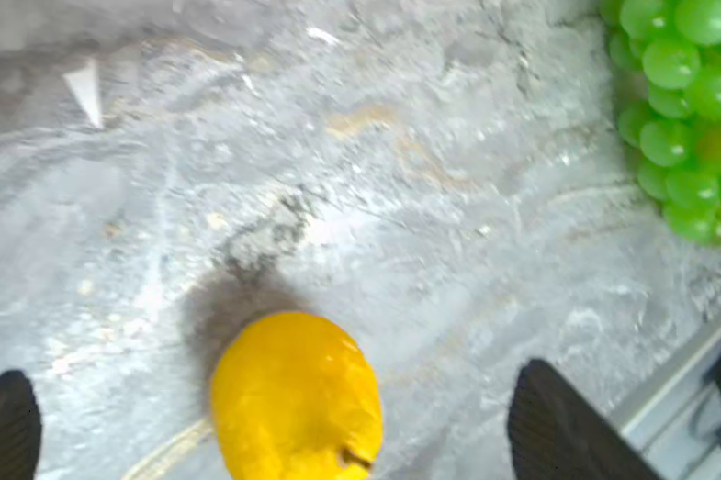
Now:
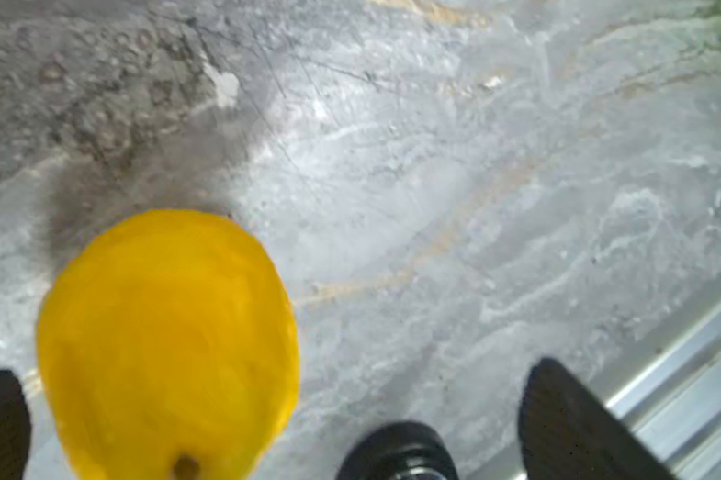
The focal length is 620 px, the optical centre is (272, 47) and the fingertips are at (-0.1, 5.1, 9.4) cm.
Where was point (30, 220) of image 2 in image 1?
[195, 320]
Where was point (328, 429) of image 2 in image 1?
out of view
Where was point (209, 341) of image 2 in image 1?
[340, 388]
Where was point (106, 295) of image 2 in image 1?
[273, 361]
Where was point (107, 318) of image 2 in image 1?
[278, 374]
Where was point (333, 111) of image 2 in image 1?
[384, 247]
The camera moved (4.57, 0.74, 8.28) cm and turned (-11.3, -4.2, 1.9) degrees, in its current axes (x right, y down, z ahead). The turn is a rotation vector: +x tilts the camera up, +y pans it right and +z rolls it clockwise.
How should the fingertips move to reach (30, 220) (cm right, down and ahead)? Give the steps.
Same point in image 1: (195, 320)
Lens distortion: small
Corrected for the turn = (195, 320) rotated by (11.3, 4.2, -1.9) degrees = (251, 184)
Parallax in x = 251 - 30 = 221 px
Pixels from centre = 251 - 272 = -21 px
Depth = (focal length × move right - pixels from centre × move ahead) / parallax = (620 × 4.57 - (-21) × 8.28) / 221 = (2833.4 - (-173.88)) / 221 = 3007.28 / 221 = 13.6 cm
Right of the camera ≈ -5.3 cm
Down from the camera ≈ 3.6 cm
Offset = (right, down, depth) - fingertips = (-5.3, 3.6, 13.6) - (-0.1, 5.1, 9.4) = (-5.2, -1.5, 4.2) cm
If I closed now, would that point be between the fingertips? no
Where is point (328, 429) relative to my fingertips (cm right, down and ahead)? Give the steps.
Same point in image 1: out of view, so can't triangulate
Estimated depth ≈ 17.3 cm
Right of the camera ≈ 1.6 cm
Down from the camera ≈ 10.0 cm
Offset = (right, down, depth) - fingertips = (1.6, 10.0, 17.3) - (-0.1, 5.1, 9.4) = (1.7, 4.9, 7.9) cm
If I closed now, would that point be between the fingertips? no
